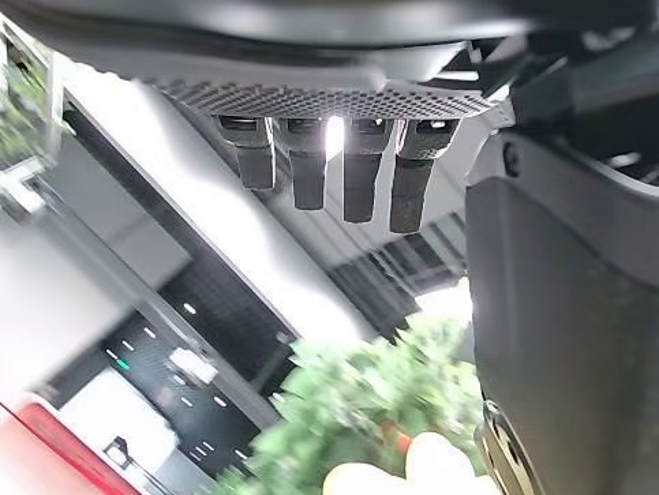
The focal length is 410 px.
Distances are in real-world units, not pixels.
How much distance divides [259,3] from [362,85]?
0.70 inches

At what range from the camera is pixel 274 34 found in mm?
52

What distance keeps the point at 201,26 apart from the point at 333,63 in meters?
0.017

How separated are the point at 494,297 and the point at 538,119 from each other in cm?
3.4

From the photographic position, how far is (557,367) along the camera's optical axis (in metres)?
0.071

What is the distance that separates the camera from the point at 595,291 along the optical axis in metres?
0.060

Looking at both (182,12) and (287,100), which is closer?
(182,12)

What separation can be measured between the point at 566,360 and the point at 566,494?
3.3 cm

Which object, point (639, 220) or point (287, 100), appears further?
point (287, 100)

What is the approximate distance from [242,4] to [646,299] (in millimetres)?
63

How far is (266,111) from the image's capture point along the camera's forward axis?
0.282 feet

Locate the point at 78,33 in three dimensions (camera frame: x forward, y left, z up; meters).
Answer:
(0.053, 0.032, 0.027)

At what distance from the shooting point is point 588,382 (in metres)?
0.067

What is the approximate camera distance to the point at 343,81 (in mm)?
59

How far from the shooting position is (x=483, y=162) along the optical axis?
73mm

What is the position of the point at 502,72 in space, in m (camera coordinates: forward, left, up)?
(0.060, -0.025, 0.025)

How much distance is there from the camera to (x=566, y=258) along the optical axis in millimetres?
62

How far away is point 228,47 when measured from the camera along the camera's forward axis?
54 millimetres

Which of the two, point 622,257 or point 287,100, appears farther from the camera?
point 287,100

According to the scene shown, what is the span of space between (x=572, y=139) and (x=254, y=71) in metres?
0.046

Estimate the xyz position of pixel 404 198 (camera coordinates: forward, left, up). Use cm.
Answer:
(16.0, -2.9, 1.9)
